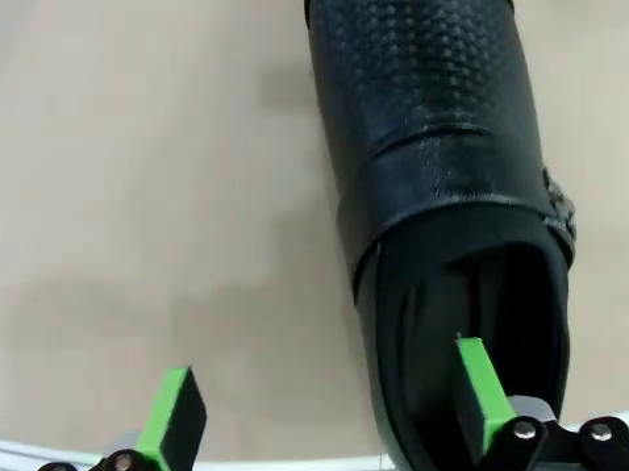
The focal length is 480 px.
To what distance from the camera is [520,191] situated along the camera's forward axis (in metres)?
0.12

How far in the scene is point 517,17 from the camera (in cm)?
19.2

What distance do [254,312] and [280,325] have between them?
14mm

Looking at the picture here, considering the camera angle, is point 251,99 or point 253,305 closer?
point 251,99

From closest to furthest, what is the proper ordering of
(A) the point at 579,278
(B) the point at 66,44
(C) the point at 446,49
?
(C) the point at 446,49 < (B) the point at 66,44 < (A) the point at 579,278

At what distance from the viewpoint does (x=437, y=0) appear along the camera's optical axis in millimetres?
143

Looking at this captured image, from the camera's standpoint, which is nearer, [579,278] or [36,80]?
[36,80]

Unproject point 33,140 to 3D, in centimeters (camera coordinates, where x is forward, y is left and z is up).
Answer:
(20.0, 13.6, 4.6)

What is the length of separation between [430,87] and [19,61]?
0.627 ft

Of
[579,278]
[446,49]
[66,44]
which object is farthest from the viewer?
[579,278]

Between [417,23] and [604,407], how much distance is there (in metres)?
0.25

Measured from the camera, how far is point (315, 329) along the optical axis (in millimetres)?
225

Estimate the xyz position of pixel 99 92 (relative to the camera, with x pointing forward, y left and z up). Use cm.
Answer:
(19.6, 9.8, 6.5)

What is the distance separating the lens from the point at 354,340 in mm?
227

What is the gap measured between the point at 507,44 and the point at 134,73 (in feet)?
0.51

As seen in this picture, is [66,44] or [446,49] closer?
[446,49]

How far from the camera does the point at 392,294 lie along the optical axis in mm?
123

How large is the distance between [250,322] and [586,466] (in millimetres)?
167

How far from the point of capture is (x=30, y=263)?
0.21m

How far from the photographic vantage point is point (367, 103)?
0.464 feet

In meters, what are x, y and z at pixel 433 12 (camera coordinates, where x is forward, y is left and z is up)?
(0.142, -0.039, 0.073)

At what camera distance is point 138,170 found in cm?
20.5

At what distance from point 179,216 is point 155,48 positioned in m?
0.08
